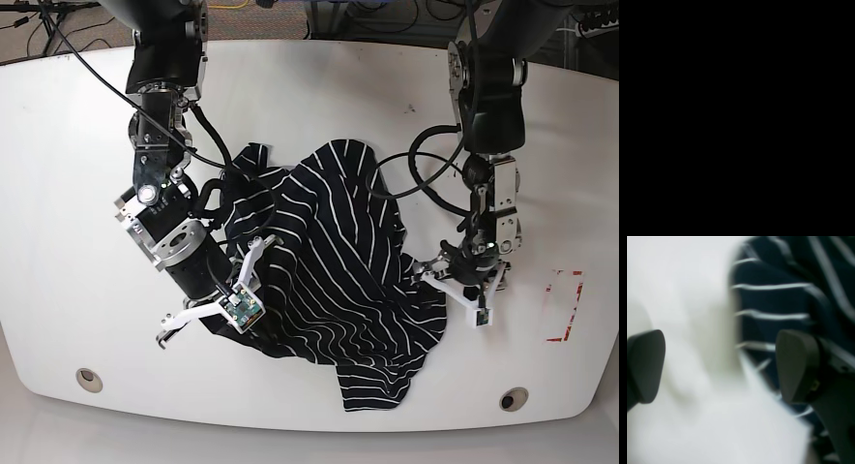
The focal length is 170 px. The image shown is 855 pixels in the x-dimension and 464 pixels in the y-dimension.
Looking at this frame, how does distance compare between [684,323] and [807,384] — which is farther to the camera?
[684,323]

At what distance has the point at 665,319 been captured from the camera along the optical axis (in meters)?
0.156

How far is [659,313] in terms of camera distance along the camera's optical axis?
156 millimetres

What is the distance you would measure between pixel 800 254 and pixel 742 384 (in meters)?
0.159

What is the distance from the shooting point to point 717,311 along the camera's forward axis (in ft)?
0.556

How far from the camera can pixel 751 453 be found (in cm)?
14.7

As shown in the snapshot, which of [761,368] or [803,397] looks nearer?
[803,397]

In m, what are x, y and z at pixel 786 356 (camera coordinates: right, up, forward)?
(0.024, -0.004, 0.094)

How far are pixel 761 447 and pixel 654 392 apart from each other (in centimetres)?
10.8

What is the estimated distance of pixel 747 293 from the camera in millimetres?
165

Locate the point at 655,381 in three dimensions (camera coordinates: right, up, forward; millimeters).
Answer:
(-48, -18, 92)

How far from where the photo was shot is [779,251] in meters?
0.197

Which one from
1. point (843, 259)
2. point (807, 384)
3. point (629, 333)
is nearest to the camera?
point (807, 384)

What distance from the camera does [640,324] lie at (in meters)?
0.149

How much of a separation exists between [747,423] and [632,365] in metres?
0.113

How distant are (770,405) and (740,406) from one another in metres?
0.028

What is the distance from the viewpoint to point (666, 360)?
0.485 feet

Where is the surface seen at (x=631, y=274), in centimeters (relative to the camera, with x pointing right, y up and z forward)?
(-10.7, 7.4, 15.9)

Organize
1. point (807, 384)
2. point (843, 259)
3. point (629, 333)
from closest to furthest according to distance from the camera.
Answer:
1. point (807, 384)
2. point (629, 333)
3. point (843, 259)

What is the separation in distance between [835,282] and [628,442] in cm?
24.8

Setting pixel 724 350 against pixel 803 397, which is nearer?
pixel 803 397

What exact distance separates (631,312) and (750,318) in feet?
0.362

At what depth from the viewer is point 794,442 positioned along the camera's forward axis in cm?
15.8
